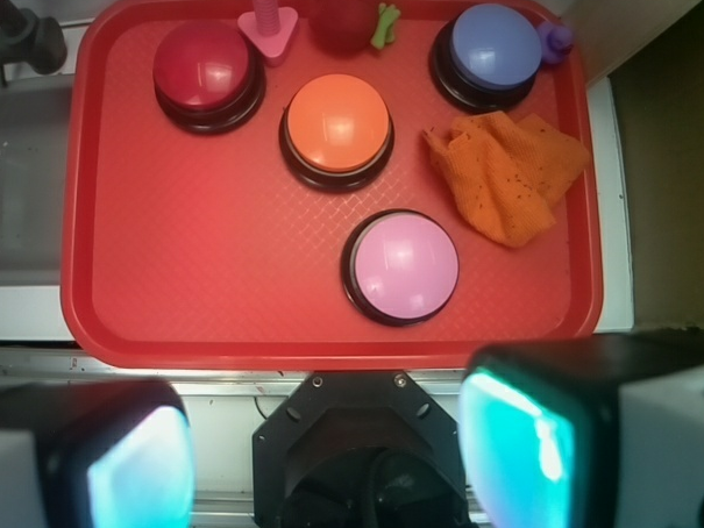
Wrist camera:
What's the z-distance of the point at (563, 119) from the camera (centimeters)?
It's about 32 centimeters away.
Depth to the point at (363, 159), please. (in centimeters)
Somewhere near 27 centimeters.
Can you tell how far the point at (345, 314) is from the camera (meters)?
Looks like 0.29 meters.
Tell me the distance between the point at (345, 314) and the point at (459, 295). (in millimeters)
90 millimeters or so.
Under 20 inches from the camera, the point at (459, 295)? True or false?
true
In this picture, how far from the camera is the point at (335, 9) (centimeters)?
Estimated at 28 centimeters.
